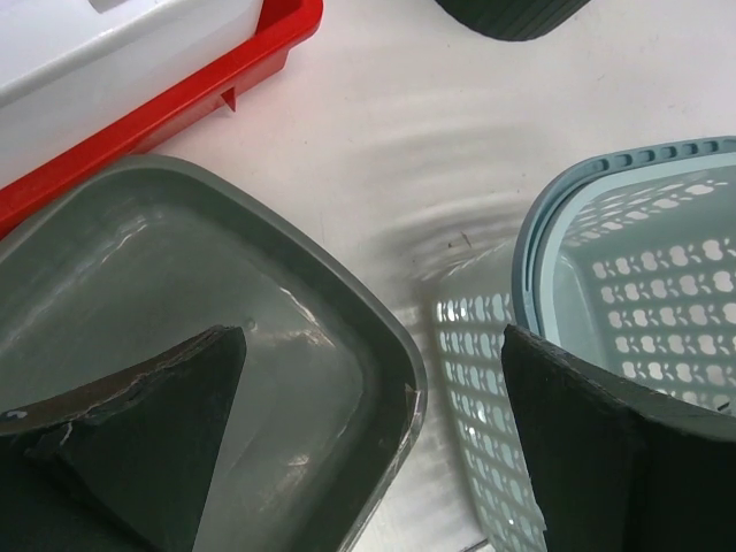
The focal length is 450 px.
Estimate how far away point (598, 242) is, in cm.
36.4
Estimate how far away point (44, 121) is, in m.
0.20
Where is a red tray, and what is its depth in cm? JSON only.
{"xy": [288, 22], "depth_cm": 27.5}
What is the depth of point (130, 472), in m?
0.09
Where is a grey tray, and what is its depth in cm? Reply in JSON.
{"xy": [156, 253], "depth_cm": 30.5}
